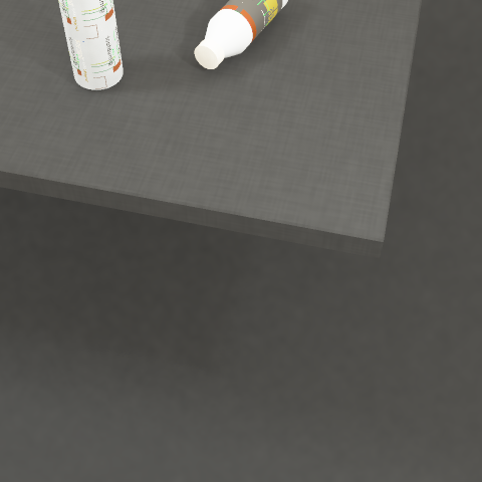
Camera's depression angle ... 53 degrees
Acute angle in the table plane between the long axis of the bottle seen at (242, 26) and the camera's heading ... 30 degrees
